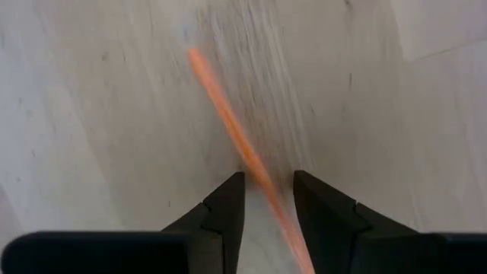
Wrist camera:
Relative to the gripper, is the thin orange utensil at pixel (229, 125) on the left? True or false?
True

